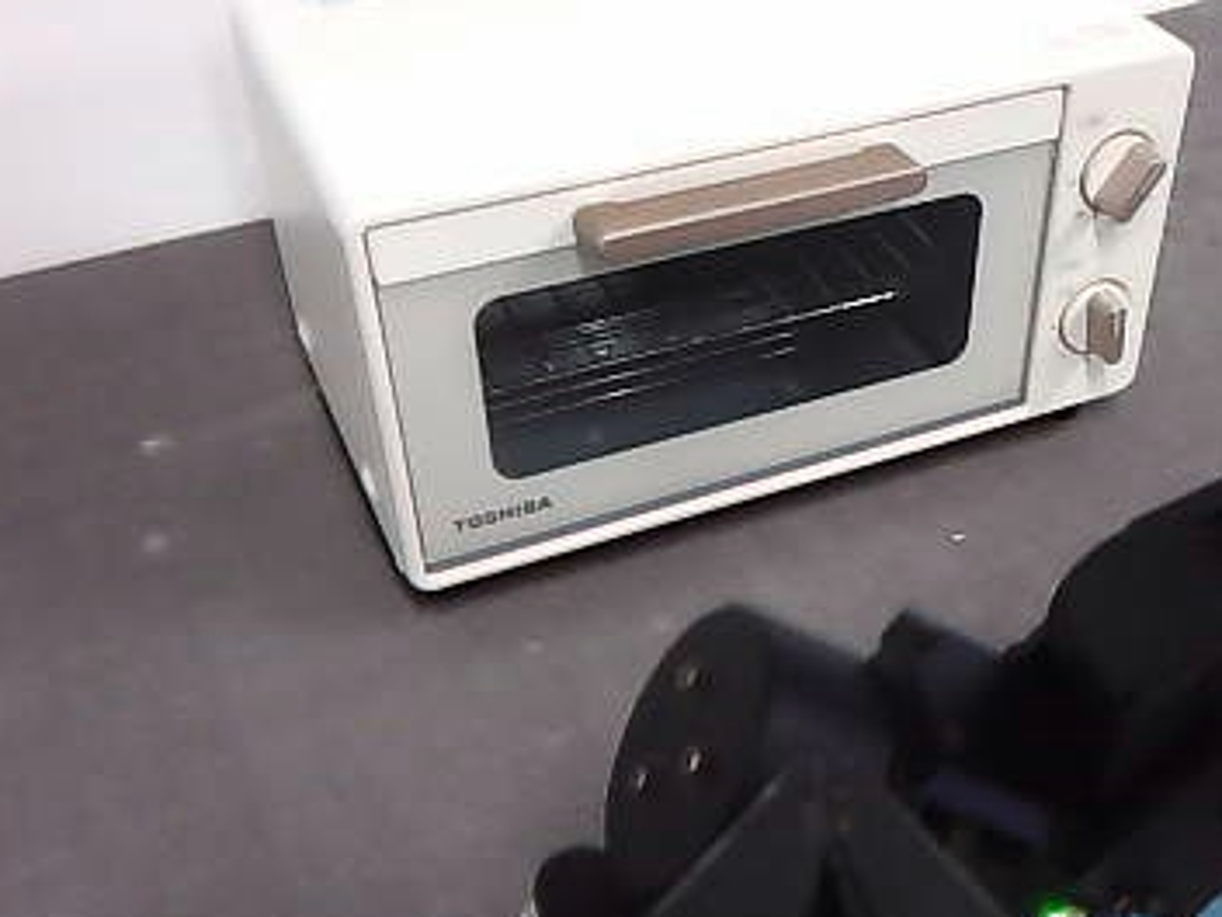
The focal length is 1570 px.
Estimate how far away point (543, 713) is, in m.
0.636
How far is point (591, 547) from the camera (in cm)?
71.4
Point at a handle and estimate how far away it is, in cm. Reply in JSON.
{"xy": [786, 199], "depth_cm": 57.9}
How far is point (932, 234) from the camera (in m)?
0.661
